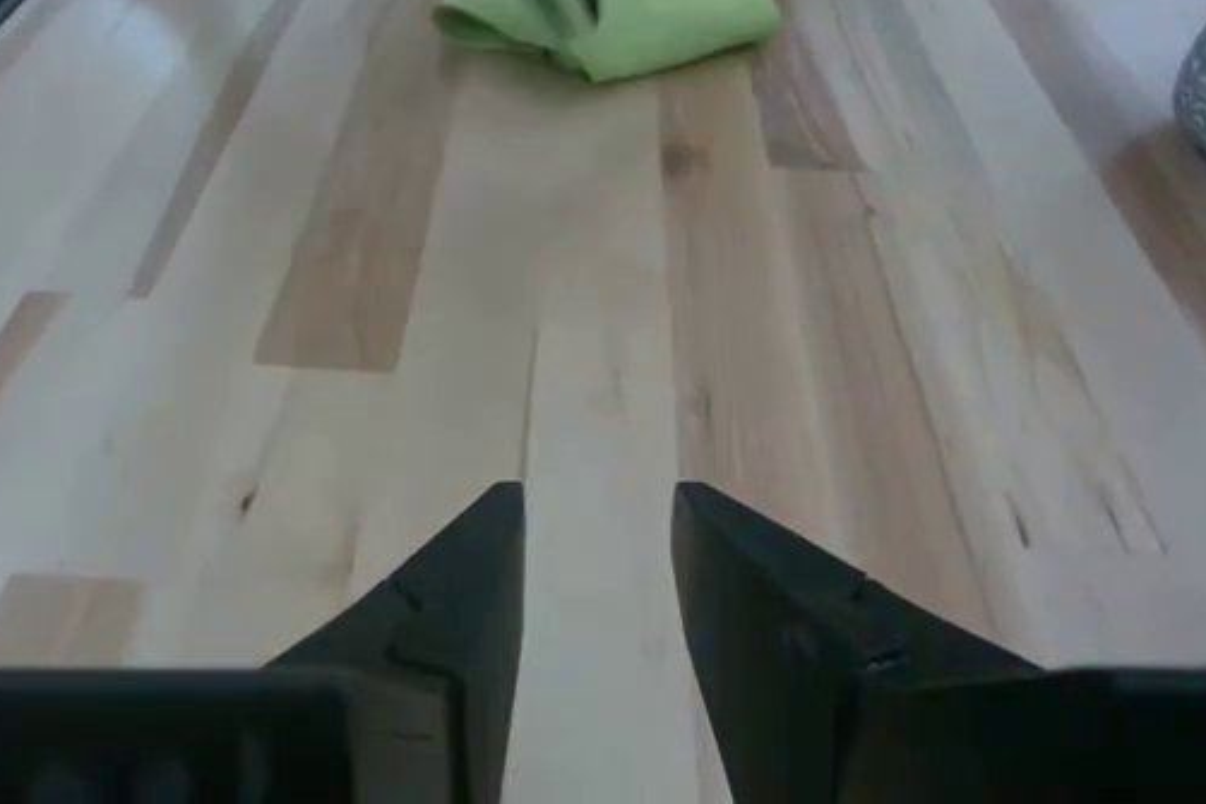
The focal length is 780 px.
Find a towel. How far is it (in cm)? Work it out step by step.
Location: (690, 8)
Opposite edges: (438, 10), (777, 10)
Span in the image = 777 - 438 = 339 px
Actual span ≈ 15.9 cm
Depth = focal length × actual span / span in the image = 780 × 15.9 / 339 = 36.6 cm
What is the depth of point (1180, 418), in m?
0.237
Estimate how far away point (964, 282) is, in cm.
27.4
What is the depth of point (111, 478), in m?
0.221
